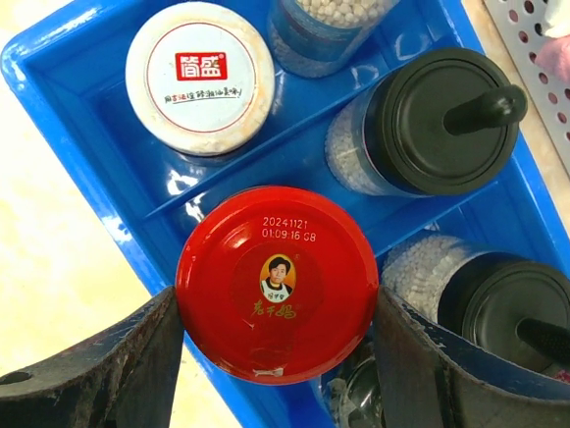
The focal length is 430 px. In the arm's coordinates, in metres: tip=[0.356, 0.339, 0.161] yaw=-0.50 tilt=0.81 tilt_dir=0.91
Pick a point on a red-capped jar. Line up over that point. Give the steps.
Red-capped jar: pixel (279, 277)
Where the gripper would land: (281, 296)
Offset right in the picture ≈ -0.003 m
Offset up in the picture ≈ 0.009 m
Picture right, in the arm's axes = (cos(yaw), sin(yaw)) = (cos(-0.50), sin(-0.50)) = (0.878, -0.479)
Picture up, in the arm's axes = (-sin(yaw), cos(yaw)) = (0.479, 0.878)
Move = offset right × picture right + offset up × picture up = -0.003 × (0.878, -0.479) + 0.009 × (0.479, 0.878) = (0.002, 0.009) m
Target = tip + move = (0.356, 0.339) + (0.002, 0.009) = (0.358, 0.348) m
Distance to move = √(0.002² + 0.009²) = 0.009 m
Lined up before moving (within 0.02 m)? 0.009 < 0.02, so yes
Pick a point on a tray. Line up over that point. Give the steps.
Tray: pixel (152, 193)
Where the gripper would land: (281, 296)
Offset right in the picture ≈ -0.061 m
Offset up in the picture ≈ 0.039 m
Picture right, in the arm's axes = (cos(yaw), sin(yaw)) = (cos(-0.50), sin(-0.50)) = (0.878, -0.479)
Picture up, in the arm's axes = (-sin(yaw), cos(yaw)) = (0.479, 0.878)
Move = offset right × picture right + offset up × picture up = -0.061 × (0.878, -0.479) + 0.039 × (0.479, 0.878) = (-0.035, 0.063) m
Target = tip + move = (0.356, 0.339) + (-0.035, 0.063) = (0.321, 0.402) m
Distance to move = √((-0.035)² + 0.063²) = 0.072 m
Lined up before moving (within 0.02 m)? 0.072 ≥ 0.02, so no
